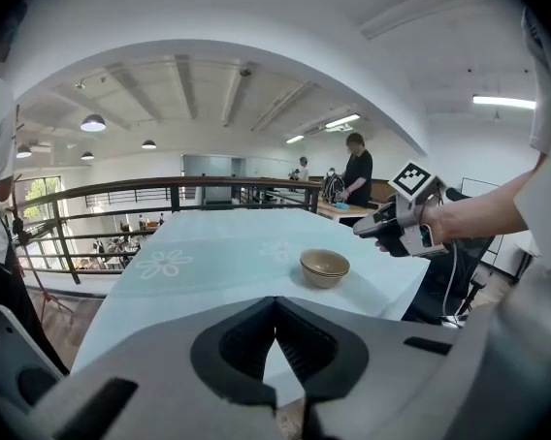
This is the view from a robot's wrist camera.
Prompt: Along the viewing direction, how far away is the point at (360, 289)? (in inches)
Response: 12.2

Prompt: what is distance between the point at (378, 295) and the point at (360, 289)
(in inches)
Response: 1.9

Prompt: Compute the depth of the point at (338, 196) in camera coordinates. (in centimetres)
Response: 194.4

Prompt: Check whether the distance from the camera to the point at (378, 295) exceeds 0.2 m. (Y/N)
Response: Y.

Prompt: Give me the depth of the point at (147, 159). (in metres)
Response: 4.455

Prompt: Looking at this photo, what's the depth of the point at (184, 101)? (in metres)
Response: 3.441

